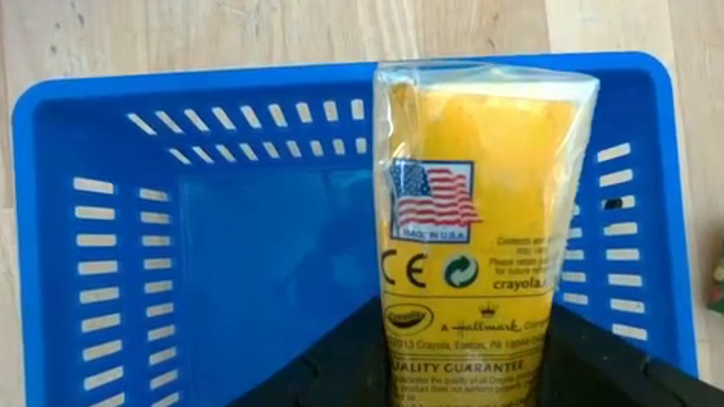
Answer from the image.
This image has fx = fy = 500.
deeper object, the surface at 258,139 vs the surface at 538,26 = surface at 538,26
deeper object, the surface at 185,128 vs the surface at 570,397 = surface at 185,128
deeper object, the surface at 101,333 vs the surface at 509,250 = surface at 101,333
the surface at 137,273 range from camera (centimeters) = 15
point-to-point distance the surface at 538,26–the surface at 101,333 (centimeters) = 17
